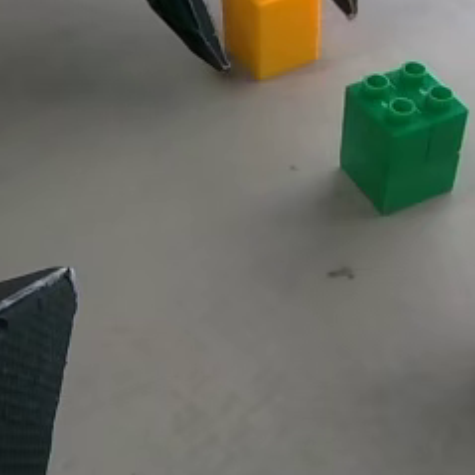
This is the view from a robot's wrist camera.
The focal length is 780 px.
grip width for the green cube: 4.8 centimeters
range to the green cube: 24.5 centimeters
